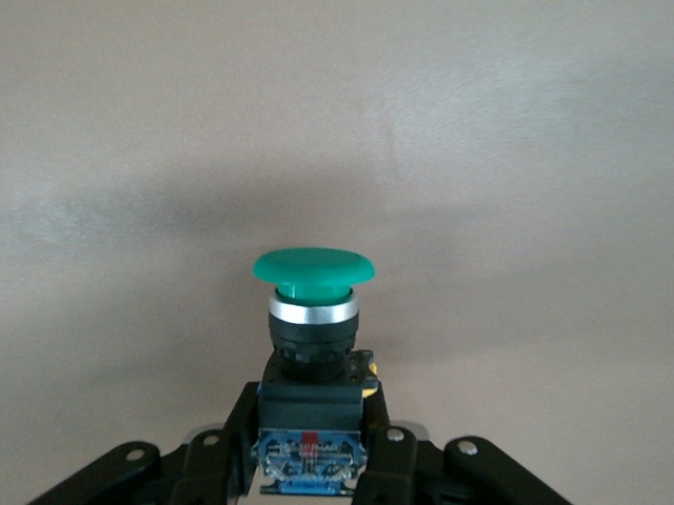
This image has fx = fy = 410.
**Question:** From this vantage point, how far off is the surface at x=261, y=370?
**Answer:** 0.217 m

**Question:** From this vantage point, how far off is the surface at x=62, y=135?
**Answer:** 0.192 m

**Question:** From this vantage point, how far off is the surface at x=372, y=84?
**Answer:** 0.187 m

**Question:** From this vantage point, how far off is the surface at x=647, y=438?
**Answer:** 0.225 m

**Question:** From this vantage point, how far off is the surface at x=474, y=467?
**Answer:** 0.100 m

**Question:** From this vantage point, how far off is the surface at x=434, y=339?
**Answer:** 0.213 m

